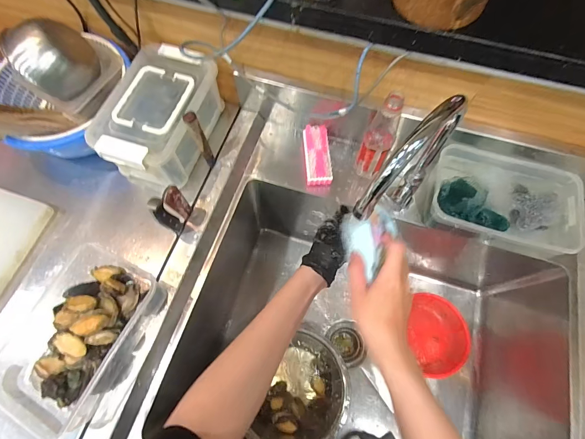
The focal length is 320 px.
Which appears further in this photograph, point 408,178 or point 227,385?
point 408,178

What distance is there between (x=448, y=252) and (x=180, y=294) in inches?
30.12

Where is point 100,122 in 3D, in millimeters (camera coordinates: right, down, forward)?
(-345, -175, 568)

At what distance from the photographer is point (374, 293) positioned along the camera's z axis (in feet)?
1.232

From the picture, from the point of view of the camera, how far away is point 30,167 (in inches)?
25.12

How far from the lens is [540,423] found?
0.567 metres

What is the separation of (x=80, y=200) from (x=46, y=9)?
407 mm

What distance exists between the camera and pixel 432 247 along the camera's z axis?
96.8 centimetres

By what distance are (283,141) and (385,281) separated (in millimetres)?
458

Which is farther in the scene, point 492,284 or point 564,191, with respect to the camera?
point 492,284

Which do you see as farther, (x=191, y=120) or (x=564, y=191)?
(x=564, y=191)

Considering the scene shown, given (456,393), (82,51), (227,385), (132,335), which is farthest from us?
(456,393)

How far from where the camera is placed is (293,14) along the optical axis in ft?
1.535

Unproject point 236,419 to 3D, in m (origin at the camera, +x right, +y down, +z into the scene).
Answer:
(-0.061, 0.220, 0.347)

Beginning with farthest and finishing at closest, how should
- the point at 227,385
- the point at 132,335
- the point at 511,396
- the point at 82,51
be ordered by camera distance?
the point at 511,396, the point at 82,51, the point at 132,335, the point at 227,385

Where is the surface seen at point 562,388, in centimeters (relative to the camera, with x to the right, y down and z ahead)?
(46.3, 29.0, 54.2)

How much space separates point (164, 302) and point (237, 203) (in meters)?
0.234

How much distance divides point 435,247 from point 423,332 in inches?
10.52

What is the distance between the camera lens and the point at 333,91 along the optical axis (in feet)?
2.052

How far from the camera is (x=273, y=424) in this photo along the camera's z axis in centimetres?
74.2

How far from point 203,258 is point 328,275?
27.8 centimetres

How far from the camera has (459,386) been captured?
78.7 cm

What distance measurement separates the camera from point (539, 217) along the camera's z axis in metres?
0.587
